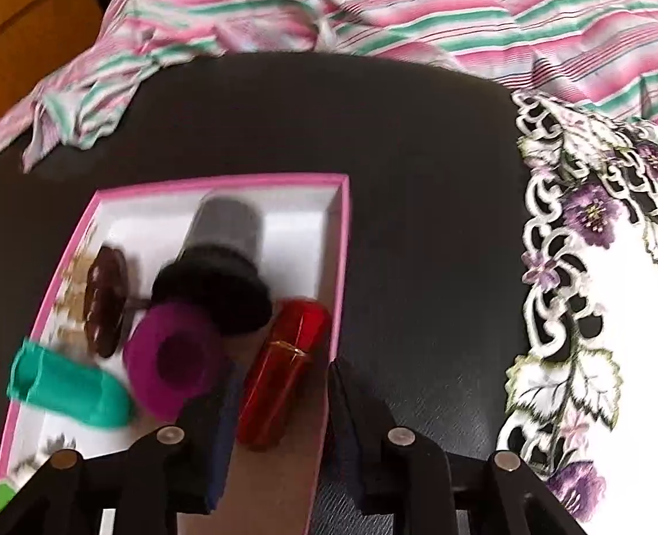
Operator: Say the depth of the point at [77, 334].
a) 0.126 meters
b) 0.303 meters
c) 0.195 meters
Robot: c
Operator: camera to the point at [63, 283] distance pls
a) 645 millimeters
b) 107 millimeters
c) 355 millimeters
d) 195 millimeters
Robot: d
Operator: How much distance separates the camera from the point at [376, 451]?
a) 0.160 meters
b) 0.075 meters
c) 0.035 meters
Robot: b
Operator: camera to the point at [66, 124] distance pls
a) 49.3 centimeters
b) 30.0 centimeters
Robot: b
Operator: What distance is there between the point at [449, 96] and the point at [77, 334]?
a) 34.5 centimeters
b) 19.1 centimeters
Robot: a
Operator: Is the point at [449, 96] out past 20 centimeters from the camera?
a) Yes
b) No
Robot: a
